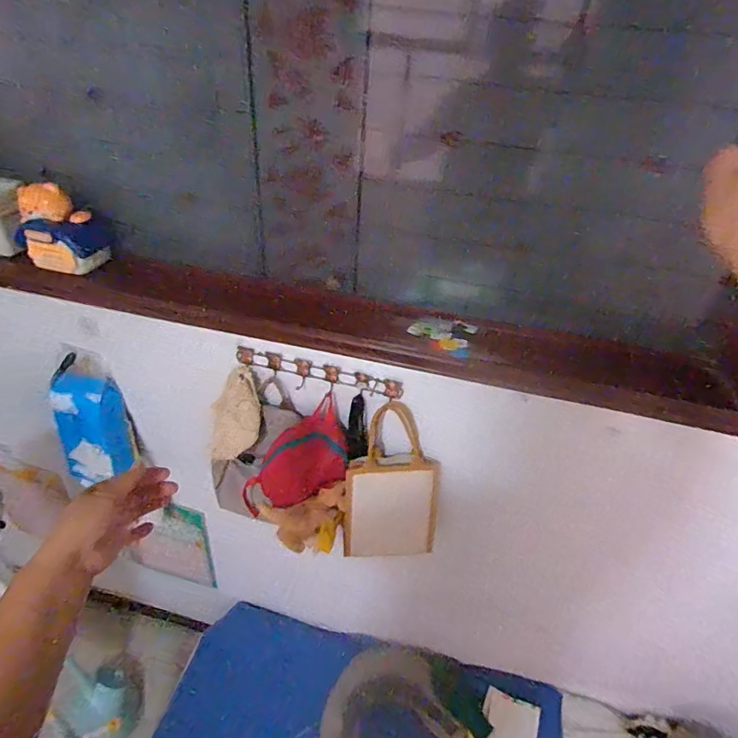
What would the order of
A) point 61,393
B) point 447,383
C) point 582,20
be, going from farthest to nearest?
1. point 61,393
2. point 447,383
3. point 582,20

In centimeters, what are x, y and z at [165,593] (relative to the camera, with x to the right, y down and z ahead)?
(-77.5, 85.3, 185.3)

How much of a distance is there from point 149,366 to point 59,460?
394mm

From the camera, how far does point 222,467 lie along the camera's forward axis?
1.374 m

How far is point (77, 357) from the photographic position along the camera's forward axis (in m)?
1.340

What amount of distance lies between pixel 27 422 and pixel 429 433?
1.156 m

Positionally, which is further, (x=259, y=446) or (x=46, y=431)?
(x=46, y=431)

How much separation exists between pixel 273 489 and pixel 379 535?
33.3cm

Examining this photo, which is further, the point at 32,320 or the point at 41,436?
the point at 41,436

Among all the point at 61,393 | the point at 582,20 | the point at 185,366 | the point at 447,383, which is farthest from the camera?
the point at 185,366

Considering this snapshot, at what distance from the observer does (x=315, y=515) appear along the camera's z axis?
124.4 cm

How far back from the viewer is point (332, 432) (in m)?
1.258

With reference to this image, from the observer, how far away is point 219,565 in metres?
1.864

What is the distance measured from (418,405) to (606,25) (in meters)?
0.930

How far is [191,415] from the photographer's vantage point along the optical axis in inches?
70.10

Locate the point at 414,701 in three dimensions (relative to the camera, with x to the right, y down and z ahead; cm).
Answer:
(16.0, 116.5, 170.7)

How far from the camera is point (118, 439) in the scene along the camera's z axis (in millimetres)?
1550

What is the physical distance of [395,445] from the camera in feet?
4.183

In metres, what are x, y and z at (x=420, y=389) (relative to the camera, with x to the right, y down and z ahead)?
(0.128, 0.050, 1.211)

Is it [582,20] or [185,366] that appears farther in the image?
[185,366]

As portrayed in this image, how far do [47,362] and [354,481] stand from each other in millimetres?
896

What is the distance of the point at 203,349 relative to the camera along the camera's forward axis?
61.48 inches

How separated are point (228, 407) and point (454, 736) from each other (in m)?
1.452
